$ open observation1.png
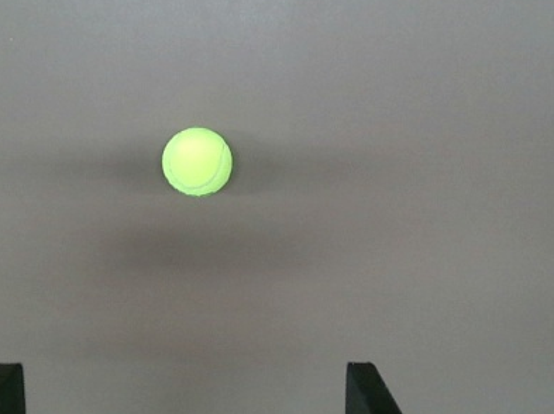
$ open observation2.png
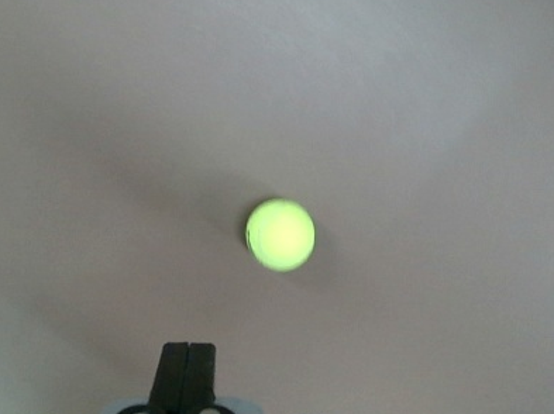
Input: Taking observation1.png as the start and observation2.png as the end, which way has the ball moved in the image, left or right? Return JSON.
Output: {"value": "right"}
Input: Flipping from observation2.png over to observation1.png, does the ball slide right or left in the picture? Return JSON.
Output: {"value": "left"}
